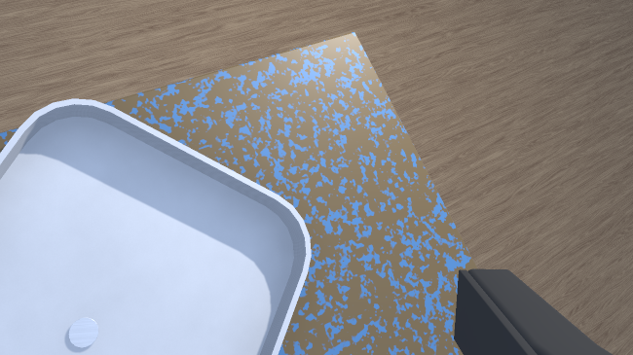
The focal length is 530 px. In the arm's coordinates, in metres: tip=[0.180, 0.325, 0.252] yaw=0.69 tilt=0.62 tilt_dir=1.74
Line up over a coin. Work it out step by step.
Coin: pixel (83, 333)
Going straight down, the gripper lands at: (110, 323)
Offset right in the picture ≈ -0.018 m
Offset up in the picture ≈ -0.006 m
Picture right, in the arm's axes = (cos(yaw), sin(yaw)) = (cos(0.69), sin(0.69)) = (0.771, 0.637)
Picture up, in the arm's axes = (-sin(yaw), cos(yaw)) = (-0.637, 0.771)
Move = offset right × picture right + offset up × picture up = -0.018 × (0.771, 0.637) + (-0.006) × (-0.637, 0.771) = (-0.010, -0.016) m
New position = tip + move = (0.180, 0.325) + (-0.010, -0.016) = (0.170, 0.309) m
Length of the move = √((-0.010)² + (-0.016)²) = 0.019 m
Lined up before the move (within 0.02 m)? 0.019 < 0.02, so yes
